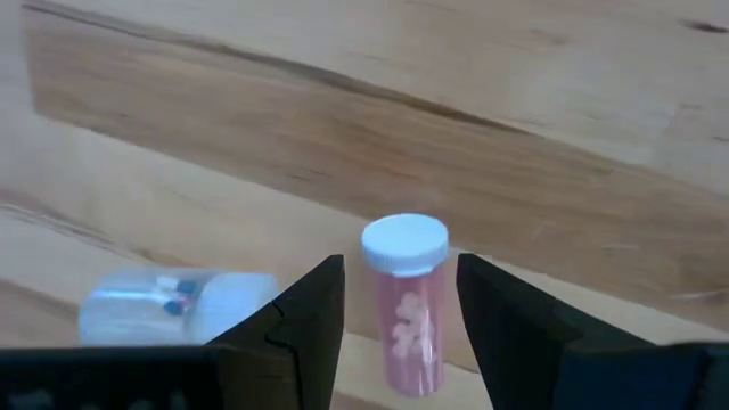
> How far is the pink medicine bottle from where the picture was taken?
Roughly 12 cm.
